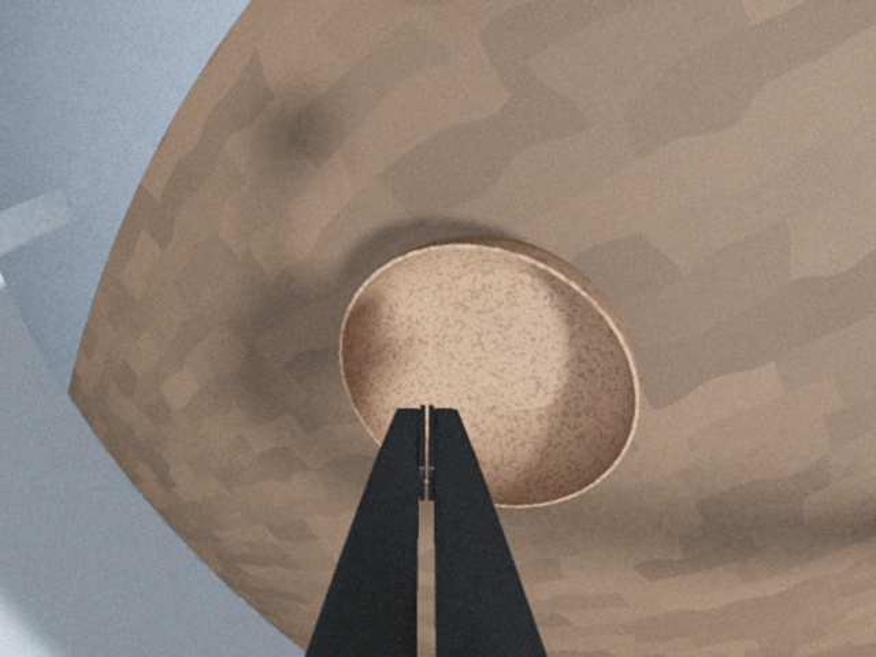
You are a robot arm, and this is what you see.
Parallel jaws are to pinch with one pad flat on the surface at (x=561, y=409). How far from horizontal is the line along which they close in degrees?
52 degrees.
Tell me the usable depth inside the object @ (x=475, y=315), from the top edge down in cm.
5.0 cm.
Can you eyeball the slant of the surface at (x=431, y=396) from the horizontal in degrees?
45 degrees.
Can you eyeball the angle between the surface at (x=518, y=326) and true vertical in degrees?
90 degrees.
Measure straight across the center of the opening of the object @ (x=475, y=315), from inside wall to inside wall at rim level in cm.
13.9 cm.
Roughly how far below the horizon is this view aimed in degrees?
54 degrees.
